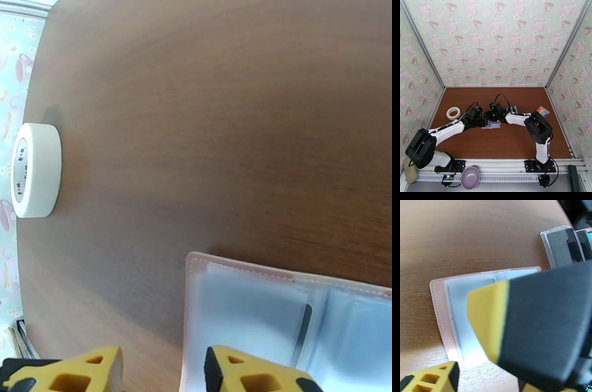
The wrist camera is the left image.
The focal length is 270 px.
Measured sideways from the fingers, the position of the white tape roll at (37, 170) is 14.5 centimetres to the left.
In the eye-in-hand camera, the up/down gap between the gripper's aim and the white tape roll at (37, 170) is 0.7 centimetres up.
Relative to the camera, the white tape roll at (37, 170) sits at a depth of 25.5 centimetres.
